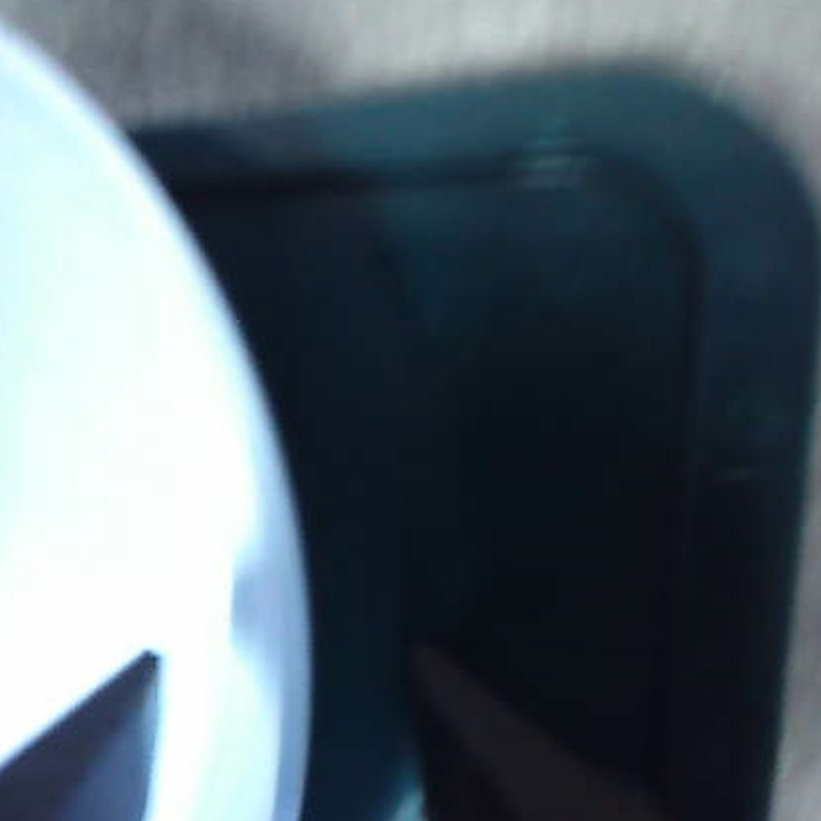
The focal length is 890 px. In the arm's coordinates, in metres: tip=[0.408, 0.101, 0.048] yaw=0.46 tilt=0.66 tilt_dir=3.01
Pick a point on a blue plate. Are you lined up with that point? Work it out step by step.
Blue plate: pixel (32, 444)
Where the gripper would land if lowered straight down: (333, 658)
Offset right in the image: about -0.055 m
Offset up in the image: about 0.032 m
Image right, in the arm's axes = (cos(yaw), sin(yaw)) = (cos(0.46), sin(0.46)) = (0.896, 0.444)
Image up, in the arm's axes = (-sin(yaw), cos(yaw)) = (-0.444, 0.896)
Move = offset right * image right + offset up * image up = -0.055 * (0.896, 0.444) + 0.032 * (-0.444, 0.896) = (-0.063, 0.004) m
New position = tip + move = (0.408, 0.101) + (-0.063, 0.004) = (0.345, 0.105) m
Length of the move = sqrt((-0.063)^2 + 0.004^2) = 0.063 m
Lined up (within 0.02 m)? 0.063 >= 0.02, so no
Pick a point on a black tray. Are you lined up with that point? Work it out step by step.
Black tray: pixel (567, 384)
Where the gripper would land if lowered straight down: (333, 658)
Offset right in the image: about 0.033 m
Offset up in the image: about 0.040 m
Image right, in the arm's axes = (cos(yaw), sin(yaw)) = (cos(0.46), sin(0.46)) = (0.896, 0.444)
Image up, in the arm's axes = (-sin(yaw), cos(yaw)) = (-0.444, 0.896)
Move = offset right * image right + offset up * image up = 0.033 * (0.896, 0.444) + 0.040 * (-0.444, 0.896) = (0.012, 0.050) m
New position = tip + move = (0.408, 0.101) + (0.012, 0.050) = (0.420, 0.151) m
Length of the move = sqrt(0.012^2 + 0.050^2) = 0.051 m
Lined up (within 0.02 m)? 0.051 >= 0.02, so no
